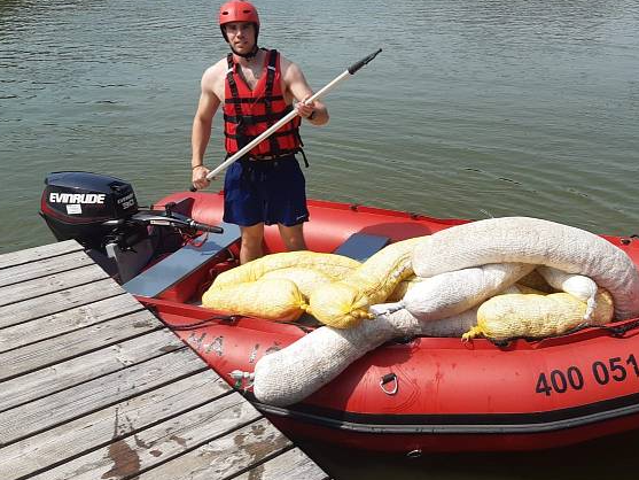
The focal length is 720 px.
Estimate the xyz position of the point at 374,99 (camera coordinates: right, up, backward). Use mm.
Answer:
(708, 1808, -9097)

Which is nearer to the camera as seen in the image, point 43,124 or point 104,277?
point 104,277

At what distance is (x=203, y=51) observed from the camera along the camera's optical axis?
11.9 metres

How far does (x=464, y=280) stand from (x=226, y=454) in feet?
4.10

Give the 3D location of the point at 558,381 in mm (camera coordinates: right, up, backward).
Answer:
(1007, -598, -2991)

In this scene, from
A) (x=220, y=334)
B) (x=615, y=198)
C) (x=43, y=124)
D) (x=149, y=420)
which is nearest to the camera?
(x=149, y=420)

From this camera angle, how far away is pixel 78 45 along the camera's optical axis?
12.1 metres

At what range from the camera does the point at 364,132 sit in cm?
790

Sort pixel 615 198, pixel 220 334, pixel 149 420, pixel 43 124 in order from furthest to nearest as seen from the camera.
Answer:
pixel 43 124, pixel 615 198, pixel 220 334, pixel 149 420

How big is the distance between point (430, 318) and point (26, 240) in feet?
12.5

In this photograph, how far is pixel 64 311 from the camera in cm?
346

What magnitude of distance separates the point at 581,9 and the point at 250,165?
15.0 metres

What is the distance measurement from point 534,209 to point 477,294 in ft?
10.2

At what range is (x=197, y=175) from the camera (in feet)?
13.0

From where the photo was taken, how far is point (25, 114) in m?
8.58

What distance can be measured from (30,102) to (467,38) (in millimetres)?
7699

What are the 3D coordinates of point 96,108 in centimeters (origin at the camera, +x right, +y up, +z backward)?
(-270, 160, -883)

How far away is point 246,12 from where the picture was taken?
141 inches

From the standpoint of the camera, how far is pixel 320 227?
180 inches

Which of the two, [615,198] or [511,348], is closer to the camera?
[511,348]

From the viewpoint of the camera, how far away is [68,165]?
7.17 m

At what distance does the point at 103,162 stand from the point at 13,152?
3.40ft
